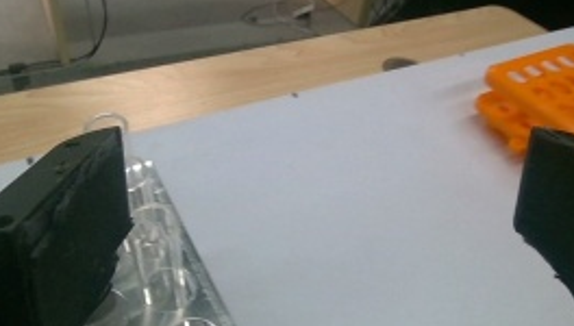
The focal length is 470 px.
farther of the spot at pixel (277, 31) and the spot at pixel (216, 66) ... the spot at pixel (277, 31)
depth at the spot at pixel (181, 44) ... 1.661 m
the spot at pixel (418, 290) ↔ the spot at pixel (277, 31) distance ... 1.663 m
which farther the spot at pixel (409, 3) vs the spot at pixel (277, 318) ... the spot at pixel (409, 3)
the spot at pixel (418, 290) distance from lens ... 0.270 m
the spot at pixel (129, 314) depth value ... 0.157 m
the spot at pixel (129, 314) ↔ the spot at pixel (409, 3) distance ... 1.501 m
